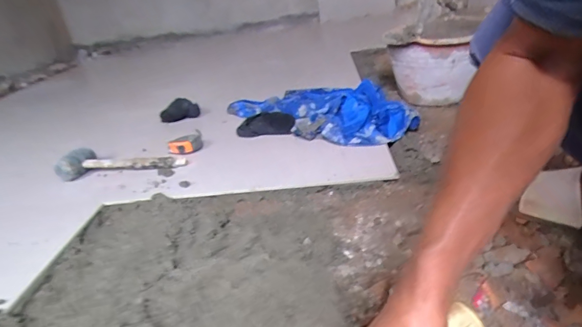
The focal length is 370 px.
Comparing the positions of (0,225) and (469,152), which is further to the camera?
(0,225)

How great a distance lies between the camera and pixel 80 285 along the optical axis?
57.3 centimetres

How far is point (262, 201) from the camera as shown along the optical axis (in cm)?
74.1

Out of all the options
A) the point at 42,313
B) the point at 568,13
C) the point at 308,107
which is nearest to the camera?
the point at 568,13

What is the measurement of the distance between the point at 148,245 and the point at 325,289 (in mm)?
324

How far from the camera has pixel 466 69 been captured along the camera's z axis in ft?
3.13

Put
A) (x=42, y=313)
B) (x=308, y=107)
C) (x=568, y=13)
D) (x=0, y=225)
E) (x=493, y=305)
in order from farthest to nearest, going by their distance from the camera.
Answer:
(x=308, y=107), (x=0, y=225), (x=42, y=313), (x=493, y=305), (x=568, y=13)

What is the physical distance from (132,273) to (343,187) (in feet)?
1.29

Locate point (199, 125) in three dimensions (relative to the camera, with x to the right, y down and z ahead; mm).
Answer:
(-274, -112, 1120)

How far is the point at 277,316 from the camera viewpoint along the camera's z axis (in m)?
0.46

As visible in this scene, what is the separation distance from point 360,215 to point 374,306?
0.649ft

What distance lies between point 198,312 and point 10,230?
1.577ft

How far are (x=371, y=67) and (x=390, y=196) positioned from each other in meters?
0.96

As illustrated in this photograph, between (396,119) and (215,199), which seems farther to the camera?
(396,119)

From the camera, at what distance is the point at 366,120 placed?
0.88 m

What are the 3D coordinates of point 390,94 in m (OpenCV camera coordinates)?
(0.319, -0.222, 1.204)

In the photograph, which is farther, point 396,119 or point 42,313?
point 396,119

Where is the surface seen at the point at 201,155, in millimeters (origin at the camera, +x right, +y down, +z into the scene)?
(-225, -20, 944)

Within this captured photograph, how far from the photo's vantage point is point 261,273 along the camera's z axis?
1.683 ft

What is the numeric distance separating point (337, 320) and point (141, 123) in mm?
1462

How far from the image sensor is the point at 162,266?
580 millimetres

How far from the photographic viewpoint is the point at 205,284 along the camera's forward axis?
53.8 cm

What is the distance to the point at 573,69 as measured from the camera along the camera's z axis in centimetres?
27.3
